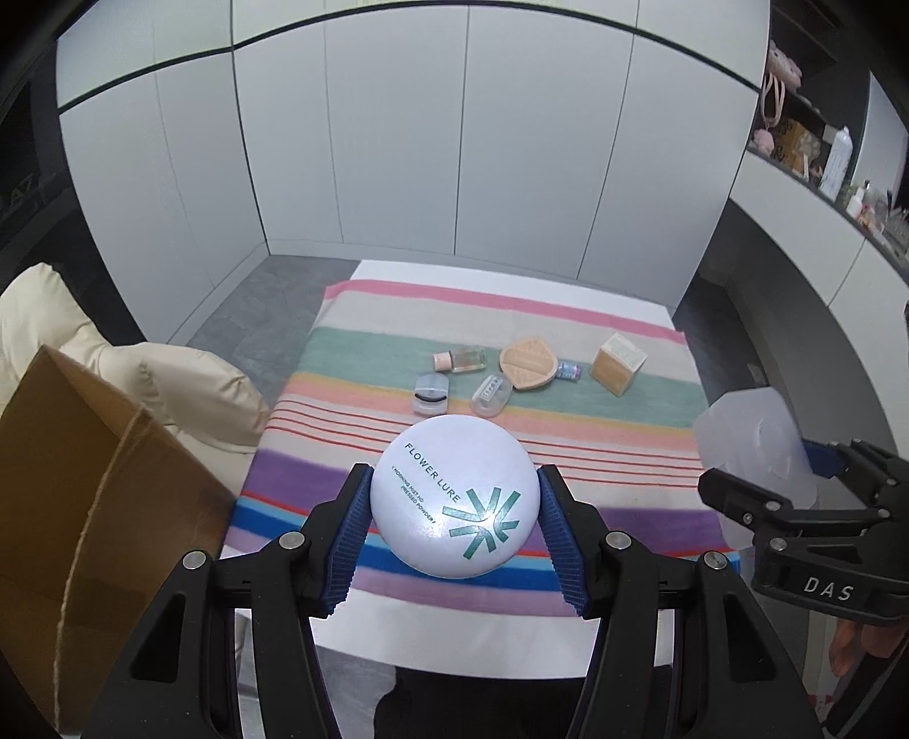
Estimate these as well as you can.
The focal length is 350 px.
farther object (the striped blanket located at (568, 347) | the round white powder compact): the striped blanket
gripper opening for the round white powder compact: 5.5 centimetres
